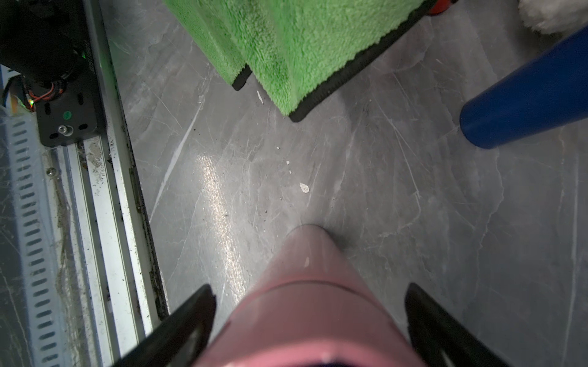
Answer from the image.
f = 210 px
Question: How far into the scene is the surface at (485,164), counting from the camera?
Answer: I'd say 258 mm.

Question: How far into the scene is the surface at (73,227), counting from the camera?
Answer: I'd say 246 mm.

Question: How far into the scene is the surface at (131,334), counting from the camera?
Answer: I'd say 234 mm.

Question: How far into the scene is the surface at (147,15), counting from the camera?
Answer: I'd say 287 mm.

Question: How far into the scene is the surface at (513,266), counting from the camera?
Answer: I'd say 243 mm.

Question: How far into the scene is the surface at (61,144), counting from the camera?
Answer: I'd say 258 mm.

